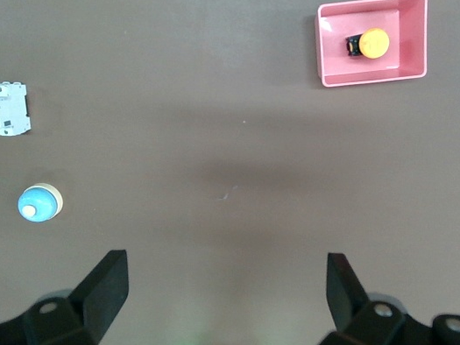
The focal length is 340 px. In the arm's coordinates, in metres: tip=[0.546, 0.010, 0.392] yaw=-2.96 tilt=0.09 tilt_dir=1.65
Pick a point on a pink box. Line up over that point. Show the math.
Pink box: at (374, 79)
Going straight down, the gripper lands at: (245, 123)
Offset right in the picture: about 0.185 m
Offset up in the picture: about 0.072 m
Picture right, in the arm's axes = (cos(yaw), sin(yaw)) = (cos(-2.96), sin(-2.96)) = (-0.984, -0.181)
Picture up, in the arm's axes = (-sin(yaw), cos(yaw)) = (0.181, -0.984)
Move = offset right * picture right + offset up * picture up = 0.185 * (-0.984, -0.181) + 0.072 * (0.181, -0.984) = (-0.169, -0.104) m
Goal = tip + move = (0.546, 0.010) + (-0.169, -0.104) = (0.377, -0.094) m
Length of the move = sqrt((-0.169)^2 + (-0.104)^2) = 0.198 m
Already lined up (within 0.02 m)? 0.198 >= 0.02, so no
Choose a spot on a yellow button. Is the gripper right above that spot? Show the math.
Yellow button: at (374, 42)
Going straight down, the gripper lands at: (245, 123)
Offset right in the picture: about 0.174 m
Offset up in the picture: about 0.122 m
Picture right, in the arm's axes = (cos(yaw), sin(yaw)) = (cos(-2.96), sin(-2.96)) = (-0.984, -0.181)
Picture up, in the arm's axes = (-sin(yaw), cos(yaw)) = (0.181, -0.984)
Move = offset right * picture right + offset up * picture up = 0.174 * (-0.984, -0.181) + 0.122 * (0.181, -0.984) = (-0.149, -0.152) m
Goal = tip + move = (0.546, 0.010) + (-0.149, -0.152) = (0.397, -0.142) m
Length of the move = sqrt((-0.149)^2 + (-0.152)^2) = 0.213 m
Lined up (within 0.02 m)? 0.213 >= 0.02, so no
